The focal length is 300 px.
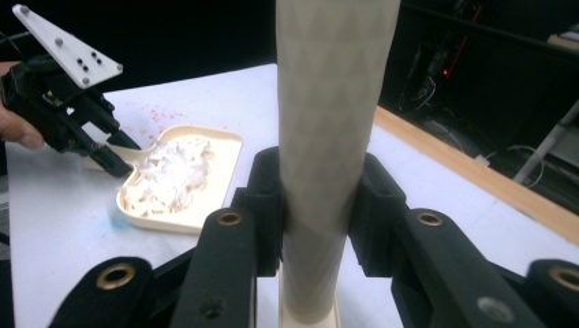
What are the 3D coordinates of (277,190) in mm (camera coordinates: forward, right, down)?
(80, -3, 7)

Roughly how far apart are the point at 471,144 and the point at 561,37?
873 millimetres

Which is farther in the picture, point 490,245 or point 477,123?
point 477,123

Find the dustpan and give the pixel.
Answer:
(179, 179)

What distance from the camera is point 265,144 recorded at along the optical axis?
1.431 ft

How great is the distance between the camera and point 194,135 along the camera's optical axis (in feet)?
1.378

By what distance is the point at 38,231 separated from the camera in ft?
0.932

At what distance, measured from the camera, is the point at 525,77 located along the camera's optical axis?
4.674 ft

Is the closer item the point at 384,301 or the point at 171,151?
the point at 384,301

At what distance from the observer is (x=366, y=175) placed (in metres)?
0.086

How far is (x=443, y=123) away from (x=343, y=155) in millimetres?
2125

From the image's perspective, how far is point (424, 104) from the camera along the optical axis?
1.861 metres

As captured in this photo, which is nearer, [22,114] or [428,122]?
[22,114]

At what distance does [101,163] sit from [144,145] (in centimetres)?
8.5

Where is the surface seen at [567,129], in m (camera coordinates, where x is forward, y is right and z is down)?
(1.280, 1.208, -0.150)

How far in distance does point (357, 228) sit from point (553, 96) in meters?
1.735

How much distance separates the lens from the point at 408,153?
45.6 cm

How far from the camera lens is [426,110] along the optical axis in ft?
6.276
